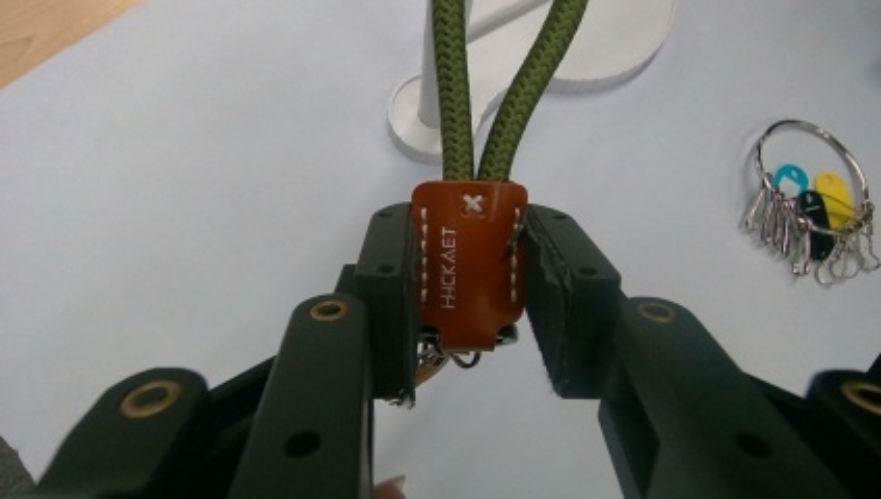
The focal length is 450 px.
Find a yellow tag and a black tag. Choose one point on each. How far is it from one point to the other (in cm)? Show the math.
Yellow tag: at (830, 184), depth ≈ 31.0 cm
Black tag: at (811, 206), depth ≈ 29.6 cm
Difference in the image plane ≈ 3.0 cm
Depth difference = 31.0 − 29.6 = 1.4 cm
Straight-line distance = √(difference in the image plane² + depth difference²) = √(3.0² + 1.4²) = 3.3 cm
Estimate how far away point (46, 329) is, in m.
0.245
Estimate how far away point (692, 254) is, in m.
0.291
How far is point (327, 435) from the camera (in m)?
0.052
